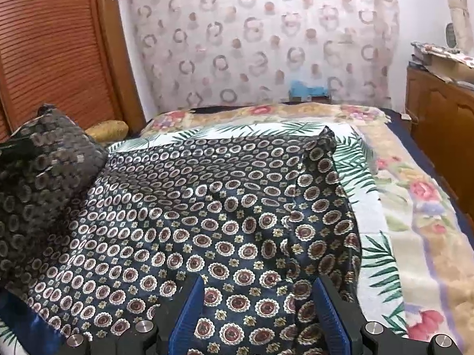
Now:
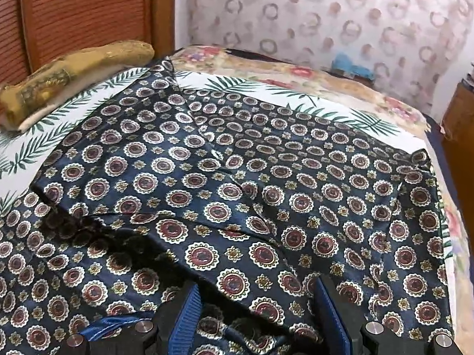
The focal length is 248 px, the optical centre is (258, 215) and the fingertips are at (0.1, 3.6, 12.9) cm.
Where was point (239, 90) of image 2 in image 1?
[195, 137]
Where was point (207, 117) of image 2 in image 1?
[174, 161]
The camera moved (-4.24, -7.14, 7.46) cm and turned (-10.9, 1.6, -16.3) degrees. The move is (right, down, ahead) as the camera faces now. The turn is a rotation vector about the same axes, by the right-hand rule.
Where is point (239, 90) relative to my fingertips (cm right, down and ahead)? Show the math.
In image 1: (195, 137)
Lens distortion: too large to triangulate
Estimated depth ≈ 30.0 cm
Right of the camera ≈ -2.5 cm
Down from the camera ≈ -16.8 cm
Offset = (right, down, depth) - fingertips = (-2.5, -16.8, 30.0) - (0.1, 3.6, 12.9) = (-2.6, -20.4, 17.1) cm
Between the fingers? no
